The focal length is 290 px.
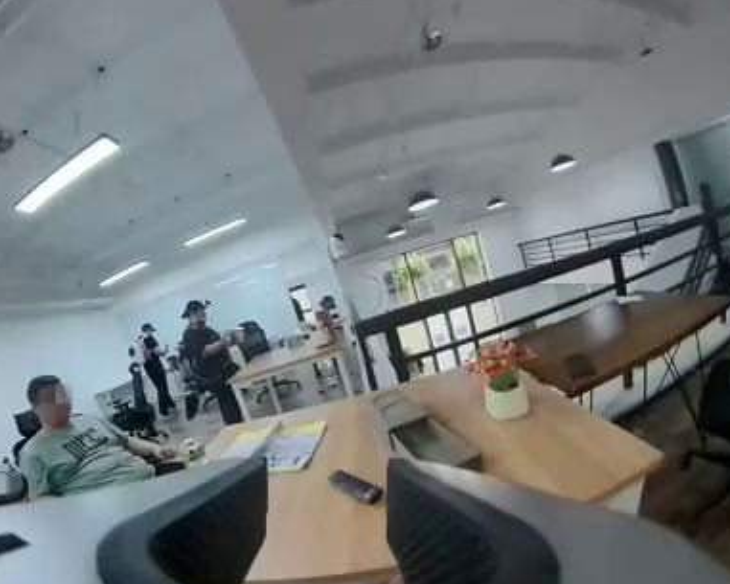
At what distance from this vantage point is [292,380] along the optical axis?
4171 mm

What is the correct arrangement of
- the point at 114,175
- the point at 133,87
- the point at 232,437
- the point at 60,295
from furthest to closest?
the point at 60,295
the point at 114,175
the point at 133,87
the point at 232,437

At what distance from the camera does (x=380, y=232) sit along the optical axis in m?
7.20

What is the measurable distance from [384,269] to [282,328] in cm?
297.2

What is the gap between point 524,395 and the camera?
0.66m

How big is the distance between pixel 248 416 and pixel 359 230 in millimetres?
5773

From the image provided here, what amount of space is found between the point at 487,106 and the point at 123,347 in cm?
858.6

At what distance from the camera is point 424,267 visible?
7099mm

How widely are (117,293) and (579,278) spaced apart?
993.9 cm

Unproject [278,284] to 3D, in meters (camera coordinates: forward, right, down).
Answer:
(5.576, -1.710, -0.171)

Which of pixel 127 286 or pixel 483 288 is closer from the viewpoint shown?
pixel 483 288

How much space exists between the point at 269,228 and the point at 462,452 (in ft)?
19.18

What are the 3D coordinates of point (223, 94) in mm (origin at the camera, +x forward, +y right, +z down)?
(2655, -1481, -2222)

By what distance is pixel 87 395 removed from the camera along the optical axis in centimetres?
380.7

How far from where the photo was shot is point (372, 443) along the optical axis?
0.73 metres

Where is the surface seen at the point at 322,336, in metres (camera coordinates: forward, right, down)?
(2.420, -0.358, 0.376)

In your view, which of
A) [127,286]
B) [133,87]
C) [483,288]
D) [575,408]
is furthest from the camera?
[127,286]

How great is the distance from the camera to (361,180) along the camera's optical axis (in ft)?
18.28

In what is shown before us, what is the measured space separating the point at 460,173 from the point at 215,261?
5611mm

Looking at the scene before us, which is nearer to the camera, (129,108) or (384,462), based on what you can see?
(384,462)

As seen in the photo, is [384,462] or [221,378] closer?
[384,462]

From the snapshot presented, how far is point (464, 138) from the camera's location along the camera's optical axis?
16.314ft

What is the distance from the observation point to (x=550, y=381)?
784 millimetres
